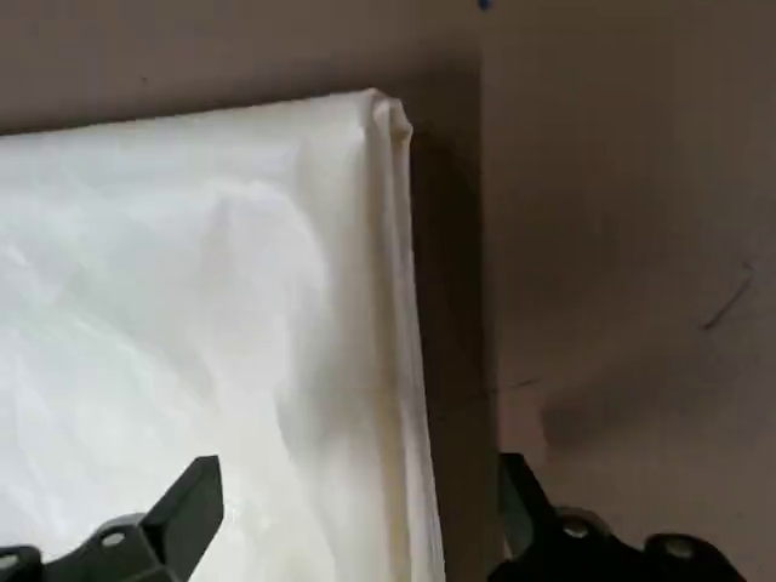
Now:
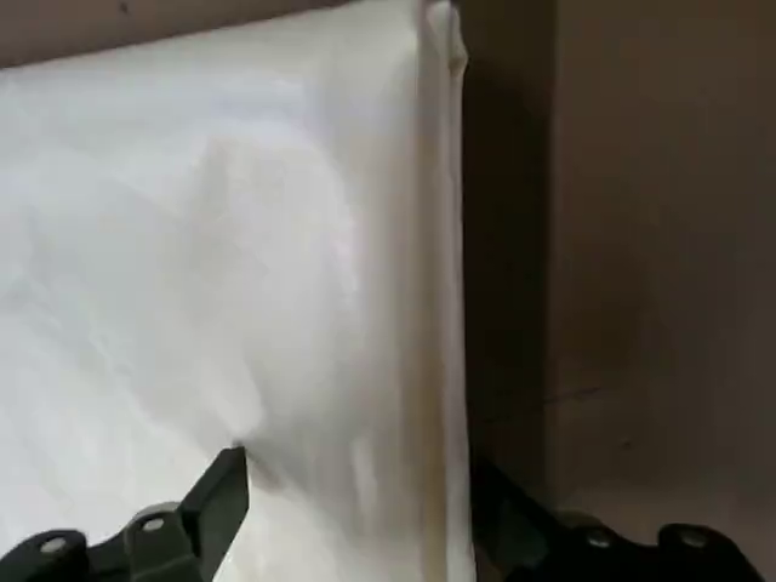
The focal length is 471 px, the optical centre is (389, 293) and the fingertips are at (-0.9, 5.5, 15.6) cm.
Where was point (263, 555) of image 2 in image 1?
[266, 516]
